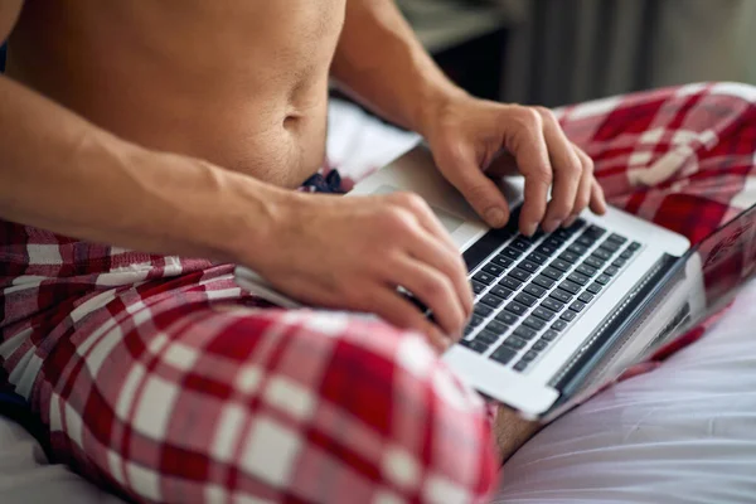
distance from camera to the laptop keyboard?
about 1.22 metres
